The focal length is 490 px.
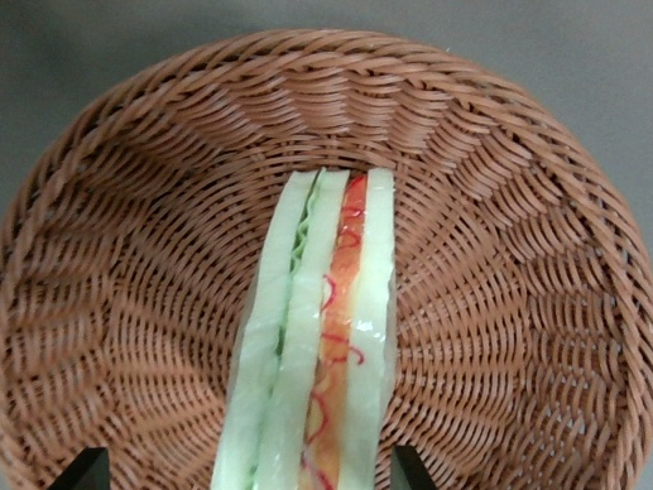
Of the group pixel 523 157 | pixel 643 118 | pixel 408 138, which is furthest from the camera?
pixel 643 118

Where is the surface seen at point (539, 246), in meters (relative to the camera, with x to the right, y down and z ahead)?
(0.096, 0.001, 0.221)

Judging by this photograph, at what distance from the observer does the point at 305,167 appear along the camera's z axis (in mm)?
231

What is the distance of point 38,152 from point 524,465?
0.947ft

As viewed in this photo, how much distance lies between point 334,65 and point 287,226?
0.210ft

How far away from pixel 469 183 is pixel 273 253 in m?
0.098

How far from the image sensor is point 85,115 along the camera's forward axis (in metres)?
0.188

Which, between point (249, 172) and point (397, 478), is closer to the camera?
point (397, 478)

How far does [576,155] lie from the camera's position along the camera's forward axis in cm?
19.0

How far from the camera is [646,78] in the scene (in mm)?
237

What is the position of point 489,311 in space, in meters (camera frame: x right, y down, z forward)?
(0.080, 0.033, 0.241)

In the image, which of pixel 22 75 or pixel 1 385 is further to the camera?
pixel 22 75

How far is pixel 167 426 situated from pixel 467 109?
0.699 ft

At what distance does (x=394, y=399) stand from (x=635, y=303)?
0.117 m

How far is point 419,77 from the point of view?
0.185m

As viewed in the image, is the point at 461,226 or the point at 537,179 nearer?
the point at 537,179

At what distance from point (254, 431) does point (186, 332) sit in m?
0.106

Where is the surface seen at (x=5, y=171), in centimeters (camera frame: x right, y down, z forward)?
(-16.2, -3.7, 24.4)

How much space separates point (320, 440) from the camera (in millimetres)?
148

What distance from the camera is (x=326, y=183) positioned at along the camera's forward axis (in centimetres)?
21.2

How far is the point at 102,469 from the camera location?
0.130 m

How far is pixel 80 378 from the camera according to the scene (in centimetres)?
23.9

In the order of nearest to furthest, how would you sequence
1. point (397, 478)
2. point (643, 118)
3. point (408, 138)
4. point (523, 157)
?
point (397, 478) → point (523, 157) → point (408, 138) → point (643, 118)
